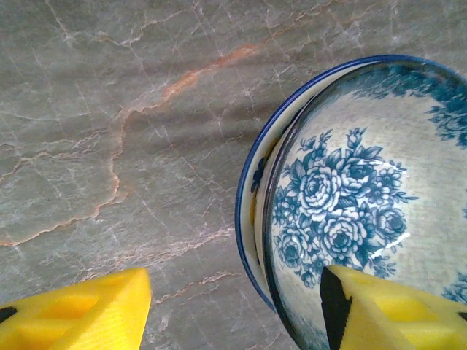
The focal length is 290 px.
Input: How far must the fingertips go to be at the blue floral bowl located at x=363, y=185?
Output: The Euclidean distance from the gripper fingertips to the blue floral bowl located at x=363, y=185 is 89 millimeters.
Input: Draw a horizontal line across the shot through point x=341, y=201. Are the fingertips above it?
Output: No.
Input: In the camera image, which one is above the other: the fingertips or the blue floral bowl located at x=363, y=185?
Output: The blue floral bowl located at x=363, y=185 appears above the fingertips in the camera image.
